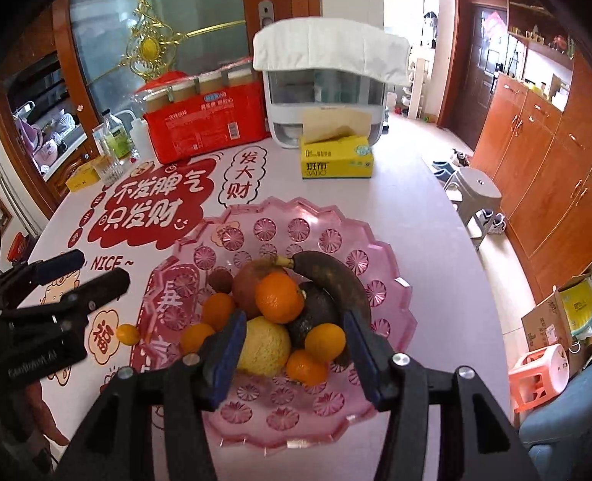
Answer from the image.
distance the spot at (x=185, y=286) and the spot at (x=382, y=120)
[centimetres] Round it. Write numbers in words.
Forty-eight centimetres.
What's the z-distance of the spot at (x=98, y=193) from the camera? [centimetres] Round it. Write numbers in words.
Forty-nine centimetres.
What's the as-the-crow-flies distance from the spot at (x=376, y=198) to the spot at (x=283, y=118)? [centimetres] Round it. Write numbers in words.
Twenty-four centimetres.
Is it the spot at (x=185, y=286) or the spot at (x=376, y=198) that's closer to the camera?
The spot at (x=185, y=286).
Camera-to-spot at (x=355, y=249) range? [centimetres] Round it. Write numbers in words.
Twenty-six centimetres.
how far the spot at (x=331, y=331) from the spot at (x=98, y=193)
[centimetres] Round it. Write numbers in words.
Seventy-one centimetres.
